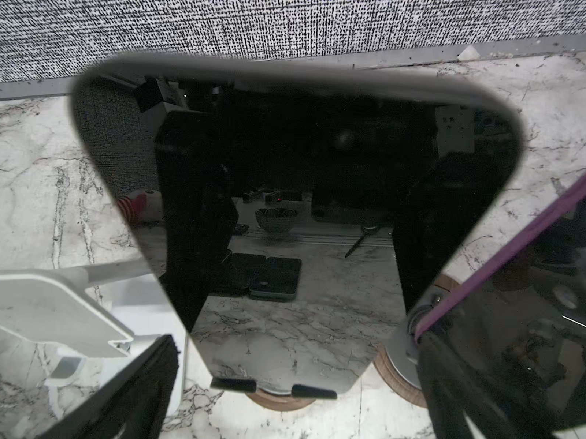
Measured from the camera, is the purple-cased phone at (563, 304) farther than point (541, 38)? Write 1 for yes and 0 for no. 0
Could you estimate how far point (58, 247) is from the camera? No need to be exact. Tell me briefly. Somewhere near 24cm.
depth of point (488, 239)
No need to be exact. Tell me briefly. Close to 21cm.
